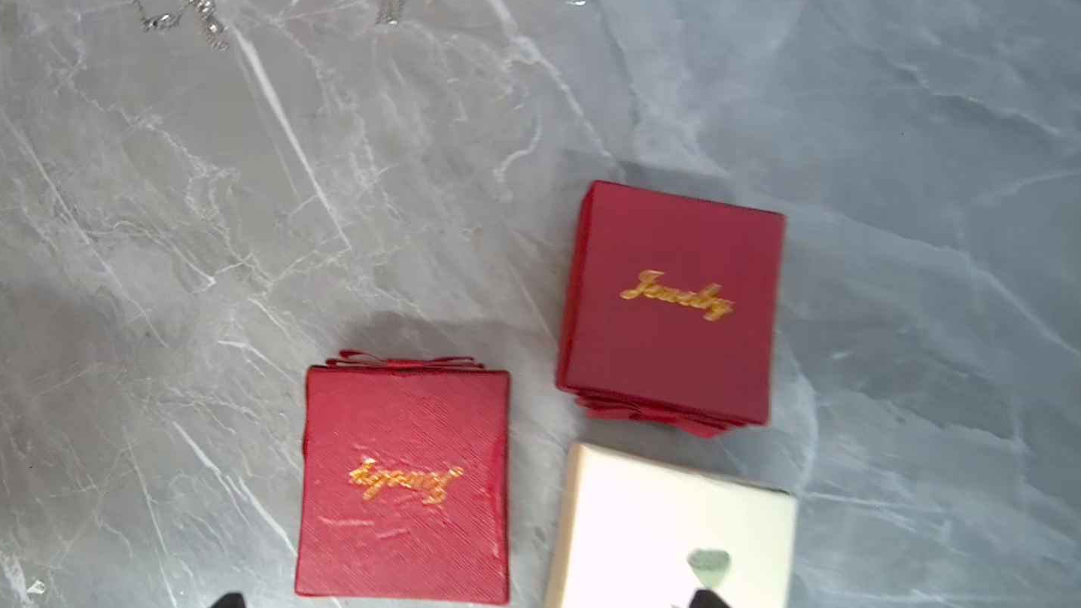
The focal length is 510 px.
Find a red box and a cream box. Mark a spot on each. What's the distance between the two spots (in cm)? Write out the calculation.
Red box: at (404, 484), depth ≈ 20.4 cm
Cream box: at (659, 579), depth ≈ 19.6 cm
Offset across the image ≈ 10.5 cm
Depth offset = 20.4 - 19.6 = 0.8 cm
Total distance = √(offset across the image² + depth offset²) = √(10.5² + 0.8²) = 10.5 cm
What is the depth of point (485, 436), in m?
0.205
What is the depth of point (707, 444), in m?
0.239
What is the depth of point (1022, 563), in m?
0.230
